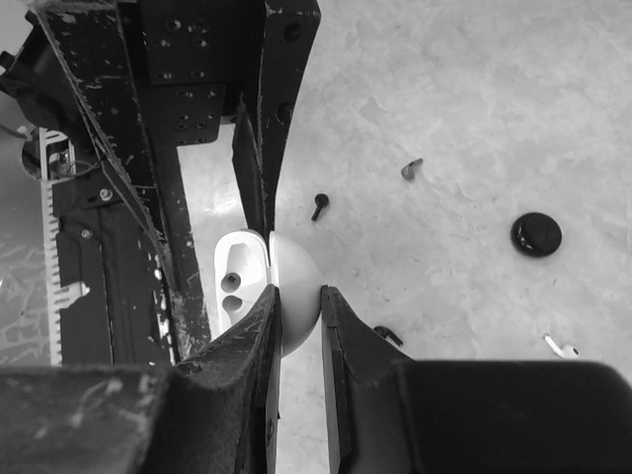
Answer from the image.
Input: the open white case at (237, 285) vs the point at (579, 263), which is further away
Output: the point at (579, 263)
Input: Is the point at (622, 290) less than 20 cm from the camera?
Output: no
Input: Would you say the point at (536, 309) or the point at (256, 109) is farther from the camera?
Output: the point at (536, 309)
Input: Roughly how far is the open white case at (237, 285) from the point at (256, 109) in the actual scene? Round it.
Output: 7 cm
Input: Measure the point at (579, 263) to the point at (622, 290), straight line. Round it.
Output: 5 cm
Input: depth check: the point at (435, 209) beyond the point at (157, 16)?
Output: yes
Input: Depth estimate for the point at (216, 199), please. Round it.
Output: 45 cm
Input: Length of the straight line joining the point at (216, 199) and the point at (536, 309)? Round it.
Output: 36 cm
